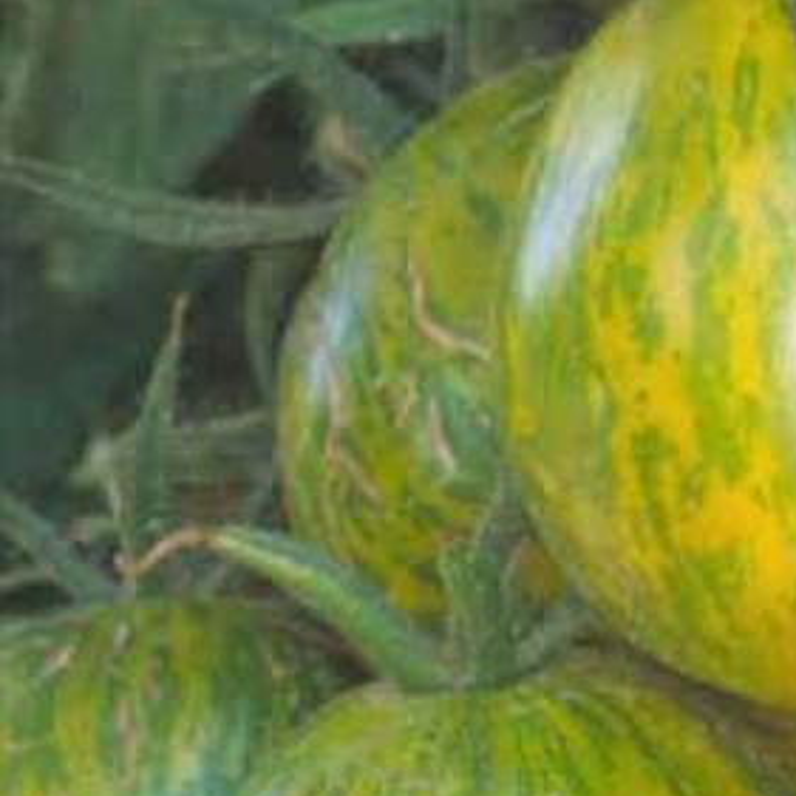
Estimate the distance between the camera and the tomato stem at (x=341, y=604). Roughly is fine. Don't use digits.
Answer:
nineteen inches
Give the depth of the green sepal at (x=154, y=448) relative to the camera. Roughly is fine. Don't use digits.
Answer:
twenty-one inches
In this picture, how far from the camera is point (x=536, y=9)? Roughly is fine. Don't use digits.
Answer:
twenty-two inches
How far away does point (x=145, y=553) sit from the point where this was shot? Roughly is fine. Don't use digits.
Answer:
twenty-one inches
how far point (x=145, y=553) from the tomato stem at (x=341, y=604)
Roughly is fine. Don't use digits.
Answer:
two inches
So how far away from us is point (x=601, y=448) in this picture? Roughly is fine. Don't use digits.
Answer:
nineteen inches
Point (x=737, y=667) is how far from the green sepal at (x=154, y=448)? Roughly is fine. Don't use digits.
Answer:
three inches
How far away does point (x=737, y=667) sit from the point where this was shot? Roughly is fine. Don't use digits.
Answer:
nineteen inches
